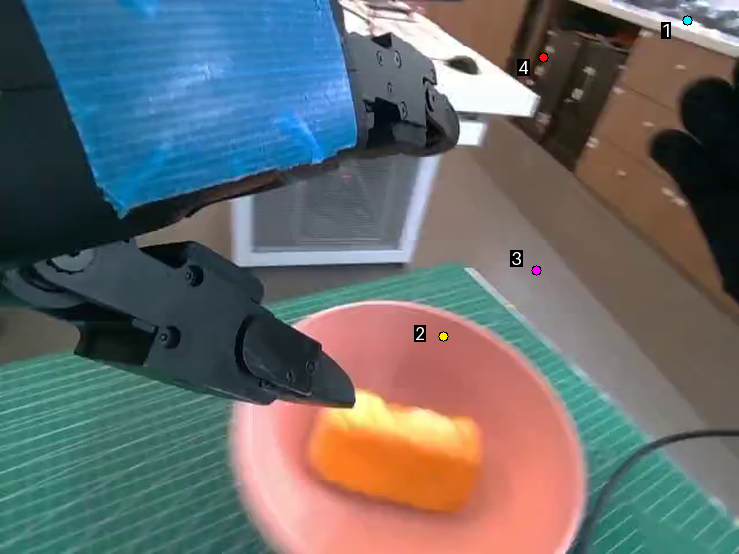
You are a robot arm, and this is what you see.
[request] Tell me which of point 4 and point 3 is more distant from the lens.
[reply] point 4
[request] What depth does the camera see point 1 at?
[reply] 2.15 metres
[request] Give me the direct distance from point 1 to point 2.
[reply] 2.66 metres
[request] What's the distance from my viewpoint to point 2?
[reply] 0.33 metres
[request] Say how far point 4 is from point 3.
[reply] 1.88 metres
